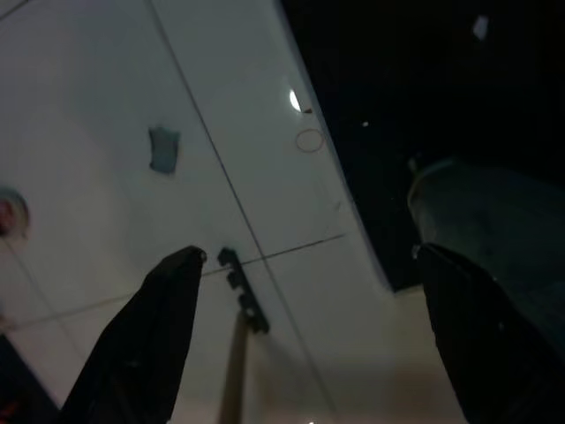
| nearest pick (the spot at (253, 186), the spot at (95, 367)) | spot at (95, 367) |
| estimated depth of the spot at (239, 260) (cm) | 60 |
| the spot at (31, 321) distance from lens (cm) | 80 |
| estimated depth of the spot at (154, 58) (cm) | 54 |
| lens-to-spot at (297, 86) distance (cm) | 49 |
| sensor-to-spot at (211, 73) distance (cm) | 52 |
